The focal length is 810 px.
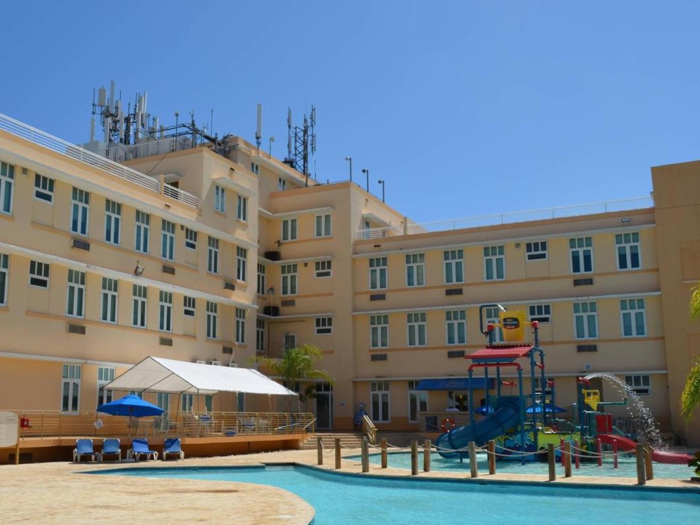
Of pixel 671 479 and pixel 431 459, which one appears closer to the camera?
pixel 671 479

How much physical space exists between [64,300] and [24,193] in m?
3.98

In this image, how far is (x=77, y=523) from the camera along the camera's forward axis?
10645 millimetres

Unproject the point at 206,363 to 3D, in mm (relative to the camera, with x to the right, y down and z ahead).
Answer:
(-6323, 4426, 35272)

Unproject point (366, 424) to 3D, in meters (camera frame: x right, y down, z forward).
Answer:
(0.74, 7.16, 35.83)

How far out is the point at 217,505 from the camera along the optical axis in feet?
43.2

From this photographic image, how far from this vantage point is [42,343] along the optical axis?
26907mm

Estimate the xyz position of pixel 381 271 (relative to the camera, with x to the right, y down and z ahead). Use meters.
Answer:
(1.60, 0.47, 41.21)

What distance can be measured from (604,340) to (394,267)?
10.5m

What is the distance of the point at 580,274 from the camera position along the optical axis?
37528 mm

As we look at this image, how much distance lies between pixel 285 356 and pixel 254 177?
9.30m

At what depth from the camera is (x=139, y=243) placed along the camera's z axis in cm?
3211

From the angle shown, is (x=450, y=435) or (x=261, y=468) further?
(x=450, y=435)

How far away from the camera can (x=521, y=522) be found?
45.6 feet

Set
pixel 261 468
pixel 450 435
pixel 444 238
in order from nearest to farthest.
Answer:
pixel 261 468 → pixel 450 435 → pixel 444 238

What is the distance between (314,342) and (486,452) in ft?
50.6

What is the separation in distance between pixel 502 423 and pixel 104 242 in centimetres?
1587

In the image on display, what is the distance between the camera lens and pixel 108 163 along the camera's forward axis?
3210 cm

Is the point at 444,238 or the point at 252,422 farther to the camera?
the point at 444,238

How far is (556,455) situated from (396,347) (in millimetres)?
13105

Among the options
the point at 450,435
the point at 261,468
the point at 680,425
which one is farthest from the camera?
the point at 680,425

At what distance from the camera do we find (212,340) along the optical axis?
35.9 m

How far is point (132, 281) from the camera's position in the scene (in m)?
31.0
